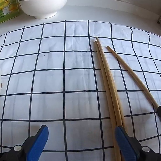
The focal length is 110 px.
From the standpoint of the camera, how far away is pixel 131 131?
124 millimetres

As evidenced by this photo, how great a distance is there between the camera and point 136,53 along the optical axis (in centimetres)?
20.3

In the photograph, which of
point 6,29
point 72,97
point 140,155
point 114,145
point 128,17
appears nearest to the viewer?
point 140,155

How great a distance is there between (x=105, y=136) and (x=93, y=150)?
0.076 ft

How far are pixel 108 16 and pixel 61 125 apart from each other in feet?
1.039

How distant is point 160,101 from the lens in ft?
0.496

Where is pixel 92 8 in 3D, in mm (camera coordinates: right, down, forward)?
(38, -241, 307)

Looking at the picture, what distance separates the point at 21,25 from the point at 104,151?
1.097 feet

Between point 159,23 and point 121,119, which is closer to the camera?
point 121,119

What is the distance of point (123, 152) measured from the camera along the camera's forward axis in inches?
3.03

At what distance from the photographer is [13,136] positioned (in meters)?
0.111

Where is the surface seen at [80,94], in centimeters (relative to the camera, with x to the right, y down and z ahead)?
(0.0, 1.8, 14.7)

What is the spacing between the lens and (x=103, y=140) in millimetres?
118

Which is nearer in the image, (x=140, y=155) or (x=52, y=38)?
(x=140, y=155)

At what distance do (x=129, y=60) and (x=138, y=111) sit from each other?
0.095m

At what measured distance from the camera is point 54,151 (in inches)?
4.22

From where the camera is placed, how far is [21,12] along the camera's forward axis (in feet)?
0.923

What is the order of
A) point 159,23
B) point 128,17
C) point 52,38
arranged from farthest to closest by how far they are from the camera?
point 159,23
point 128,17
point 52,38

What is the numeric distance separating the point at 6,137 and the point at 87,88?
0.133 meters

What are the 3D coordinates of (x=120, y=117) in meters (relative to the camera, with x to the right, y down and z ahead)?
(0.051, 0.045, 0.128)

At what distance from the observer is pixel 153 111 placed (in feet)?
0.465

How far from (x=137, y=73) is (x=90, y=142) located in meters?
0.137

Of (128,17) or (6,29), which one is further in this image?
(128,17)
